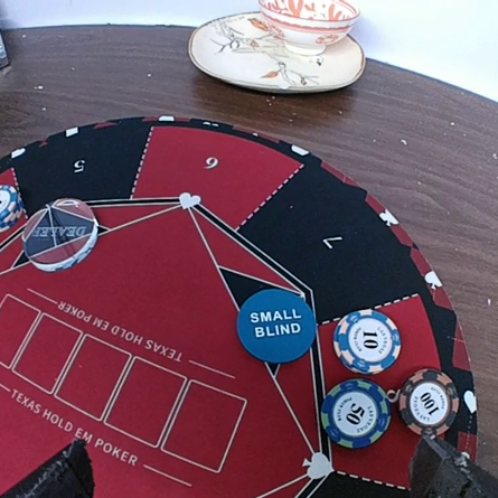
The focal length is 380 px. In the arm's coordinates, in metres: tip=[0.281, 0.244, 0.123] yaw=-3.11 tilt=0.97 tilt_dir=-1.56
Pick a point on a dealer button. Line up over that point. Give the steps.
Dealer button: at (60, 233)
Going straight down, the gripper lands at: (250, 474)
Error right in the picture ~ -0.137 m
Error up in the picture ~ 0.154 m
Picture right, in the arm's axes = (cos(yaw), sin(yaw)) = (cos(-3.11), sin(-3.11)) = (-1.000, -0.032)
Picture up, in the arm's axes = (-sin(yaw), cos(yaw)) = (0.032, -1.000)
Move = error right * picture right + error up * picture up = -0.137 * (-1.000, -0.032) + 0.154 * (0.032, -1.000) = (0.142, -0.150) m
New position = tip + move = (0.281, 0.244) + (0.142, -0.150) = (0.423, 0.094) m
Distance to move = sqrt(0.142**2 + (-0.150)**2) = 0.207 m
Lined up before the move (within 0.02 m)? 0.207 >= 0.02, so no
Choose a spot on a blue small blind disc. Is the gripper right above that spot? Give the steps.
Blue small blind disc: at (276, 326)
Going straight down, the gripper lands at: (250, 474)
Error right in the picture ~ 0.017 m
Error up in the picture ~ 0.089 m
Picture right, in the arm's axes = (cos(yaw), sin(yaw)) = (cos(-3.11), sin(-3.11)) = (-1.000, -0.032)
Picture up, in the arm's axes = (-sin(yaw), cos(yaw)) = (0.032, -1.000)
Move = error right * picture right + error up * picture up = 0.017 * (-1.000, -0.032) + 0.089 * (0.032, -1.000) = (-0.014, -0.090) m
New position = tip + move = (0.281, 0.244) + (-0.014, -0.090) = (0.267, 0.154) m
Distance to move = sqrt((-0.014)**2 + (-0.090)**2) = 0.091 m
Lined up (within 0.02 m)? 0.091 >= 0.02, so no
